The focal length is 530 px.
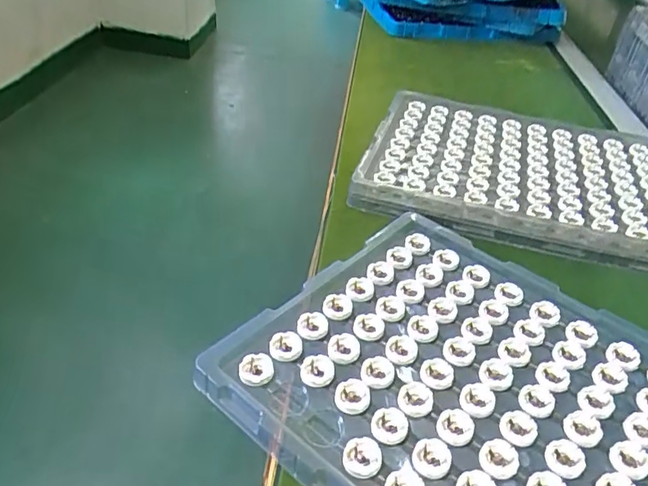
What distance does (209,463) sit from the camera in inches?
47.48

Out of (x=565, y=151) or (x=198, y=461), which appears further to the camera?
(x=198, y=461)

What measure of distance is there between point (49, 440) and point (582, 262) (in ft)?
4.280

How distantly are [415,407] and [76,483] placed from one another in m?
1.164

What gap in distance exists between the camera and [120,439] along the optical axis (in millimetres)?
1270

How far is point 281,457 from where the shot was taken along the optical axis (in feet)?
1.047

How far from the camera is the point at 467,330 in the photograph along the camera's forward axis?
15.63 inches

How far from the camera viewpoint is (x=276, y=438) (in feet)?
1.047

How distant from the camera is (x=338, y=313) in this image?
1.334 feet

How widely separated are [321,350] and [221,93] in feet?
8.132

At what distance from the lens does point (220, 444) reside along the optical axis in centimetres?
120.6

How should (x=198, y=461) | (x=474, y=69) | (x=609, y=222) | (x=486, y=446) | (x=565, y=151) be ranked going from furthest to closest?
(x=198, y=461), (x=474, y=69), (x=565, y=151), (x=609, y=222), (x=486, y=446)

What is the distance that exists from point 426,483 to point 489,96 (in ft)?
2.484

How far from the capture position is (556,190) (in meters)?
0.537

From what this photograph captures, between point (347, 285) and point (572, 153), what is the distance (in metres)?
0.357

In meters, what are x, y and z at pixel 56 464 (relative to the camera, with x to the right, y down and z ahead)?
(-0.621, 0.517, 1.271)

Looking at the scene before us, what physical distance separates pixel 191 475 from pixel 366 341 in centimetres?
98.8

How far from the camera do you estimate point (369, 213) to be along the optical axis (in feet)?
1.739

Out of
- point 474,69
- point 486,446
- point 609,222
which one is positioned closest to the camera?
point 486,446

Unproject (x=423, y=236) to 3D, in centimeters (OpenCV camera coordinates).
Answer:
(9.2, -0.6, 47.8)

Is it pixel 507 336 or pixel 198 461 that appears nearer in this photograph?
pixel 507 336

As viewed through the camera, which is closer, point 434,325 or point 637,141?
point 434,325

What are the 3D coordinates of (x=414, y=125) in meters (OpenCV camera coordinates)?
(0.112, -0.144, 0.640)
